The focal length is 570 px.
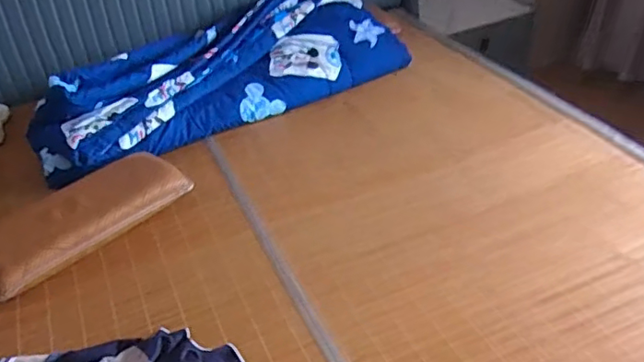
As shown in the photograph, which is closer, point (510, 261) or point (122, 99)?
point (510, 261)

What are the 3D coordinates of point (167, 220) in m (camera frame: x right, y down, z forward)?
(-0.353, 0.090, 1.272)

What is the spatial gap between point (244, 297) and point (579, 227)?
72.0 cm

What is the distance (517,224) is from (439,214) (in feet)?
0.542

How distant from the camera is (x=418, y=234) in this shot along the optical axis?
1.285 m

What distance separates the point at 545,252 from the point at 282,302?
0.546 metres

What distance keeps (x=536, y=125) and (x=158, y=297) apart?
1.086 meters

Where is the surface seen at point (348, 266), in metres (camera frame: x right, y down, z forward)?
(0.054, 0.178, 1.194)

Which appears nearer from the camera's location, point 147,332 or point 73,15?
point 147,332

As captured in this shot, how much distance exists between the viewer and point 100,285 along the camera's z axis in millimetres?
1124

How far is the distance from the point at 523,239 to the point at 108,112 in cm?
103.0

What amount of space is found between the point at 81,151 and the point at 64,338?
0.490m

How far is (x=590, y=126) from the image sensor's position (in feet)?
5.070

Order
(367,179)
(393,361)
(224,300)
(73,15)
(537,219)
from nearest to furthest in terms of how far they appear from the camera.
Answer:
1. (393,361)
2. (224,300)
3. (537,219)
4. (367,179)
5. (73,15)

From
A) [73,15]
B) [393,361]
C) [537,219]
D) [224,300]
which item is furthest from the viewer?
[73,15]

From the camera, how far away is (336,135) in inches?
61.35

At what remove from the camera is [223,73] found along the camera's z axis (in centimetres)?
161.7

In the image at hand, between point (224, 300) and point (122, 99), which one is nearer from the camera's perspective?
point (224, 300)

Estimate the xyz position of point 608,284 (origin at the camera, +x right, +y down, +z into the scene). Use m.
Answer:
(0.529, 0.192, 1.105)

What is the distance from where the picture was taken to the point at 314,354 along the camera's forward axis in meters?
0.986

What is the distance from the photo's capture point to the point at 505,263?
1181 millimetres

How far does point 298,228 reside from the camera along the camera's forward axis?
1289mm

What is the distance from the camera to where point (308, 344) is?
100.0 centimetres
